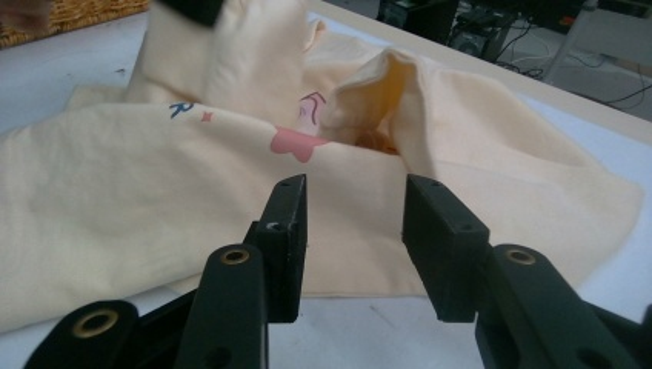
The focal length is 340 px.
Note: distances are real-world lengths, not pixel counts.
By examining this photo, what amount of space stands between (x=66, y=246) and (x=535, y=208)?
0.260m

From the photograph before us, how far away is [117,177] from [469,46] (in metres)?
1.468

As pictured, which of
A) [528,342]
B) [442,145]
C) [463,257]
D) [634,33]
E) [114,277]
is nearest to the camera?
[528,342]

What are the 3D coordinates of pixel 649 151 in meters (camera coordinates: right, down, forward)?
(0.257, -0.026, 0.264)

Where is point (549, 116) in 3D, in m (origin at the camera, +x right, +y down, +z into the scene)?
(0.198, -0.060, 0.293)

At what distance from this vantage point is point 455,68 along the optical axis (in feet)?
1.197

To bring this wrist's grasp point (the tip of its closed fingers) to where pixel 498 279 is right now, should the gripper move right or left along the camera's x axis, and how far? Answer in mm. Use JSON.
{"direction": "right", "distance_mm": 25}

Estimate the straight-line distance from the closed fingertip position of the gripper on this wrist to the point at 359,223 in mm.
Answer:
64

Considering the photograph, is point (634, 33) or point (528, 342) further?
point (634, 33)

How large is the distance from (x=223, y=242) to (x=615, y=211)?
0.242 m

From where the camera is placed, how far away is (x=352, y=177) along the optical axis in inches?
6.16

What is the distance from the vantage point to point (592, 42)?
1.335m

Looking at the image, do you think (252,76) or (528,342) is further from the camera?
(252,76)

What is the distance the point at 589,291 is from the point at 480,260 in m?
0.150

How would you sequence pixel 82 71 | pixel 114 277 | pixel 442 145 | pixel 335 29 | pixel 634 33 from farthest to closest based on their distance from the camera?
pixel 634 33 > pixel 335 29 > pixel 82 71 > pixel 442 145 > pixel 114 277

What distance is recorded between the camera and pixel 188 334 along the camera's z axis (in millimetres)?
50

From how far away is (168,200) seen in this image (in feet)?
0.509

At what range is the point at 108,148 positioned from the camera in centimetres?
15.2

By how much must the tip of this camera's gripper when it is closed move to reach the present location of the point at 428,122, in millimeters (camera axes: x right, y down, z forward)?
(35, -33, 30)

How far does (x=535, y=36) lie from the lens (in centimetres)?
200.2

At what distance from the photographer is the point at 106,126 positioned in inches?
6.01

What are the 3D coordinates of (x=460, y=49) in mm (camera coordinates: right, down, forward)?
(552, -547, 1359)

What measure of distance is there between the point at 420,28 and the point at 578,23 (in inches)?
23.74

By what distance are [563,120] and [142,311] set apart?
341mm

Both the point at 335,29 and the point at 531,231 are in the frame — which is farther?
the point at 335,29

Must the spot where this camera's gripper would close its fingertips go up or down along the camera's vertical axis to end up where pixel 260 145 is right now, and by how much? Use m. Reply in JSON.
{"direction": "up", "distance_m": 0.024}

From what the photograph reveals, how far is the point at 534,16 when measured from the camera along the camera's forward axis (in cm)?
216.1
